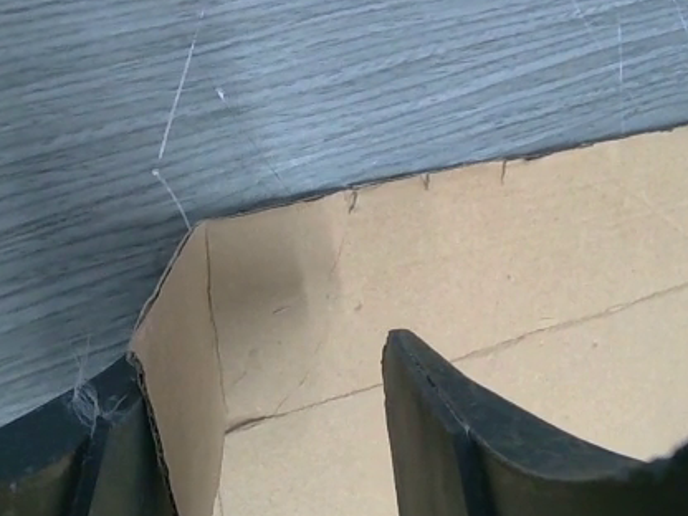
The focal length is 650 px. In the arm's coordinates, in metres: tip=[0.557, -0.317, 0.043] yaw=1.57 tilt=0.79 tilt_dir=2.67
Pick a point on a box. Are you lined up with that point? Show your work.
Box: at (624, 286)
Where the gripper would land if lowered straight down: (254, 309)
Offset right in the image: about 0.136 m
Offset up in the image: about -0.006 m, after correcting for the viewing angle (in raw pixels, the point is above the landing spot)
Image right, in the arm's axes = (cos(yaw), sin(yaw)) = (cos(1.57), sin(1.57)) = (0.001, 1.000)
Image up, in the arm's axes = (-sin(yaw), cos(yaw)) = (-1.000, 0.001)
Move = offset right * image right + offset up * image up = 0.136 * (0.001, 1.000) + (-0.006) * (-1.000, 0.001) = (0.006, 0.136) m
New position = tip + move = (0.557, -0.317) + (0.006, 0.136) = (0.563, -0.181) m
Distance to move = sqrt(0.006^2 + 0.136^2) = 0.136 m
Lined up (within 0.02 m)? 0.136 >= 0.02, so no
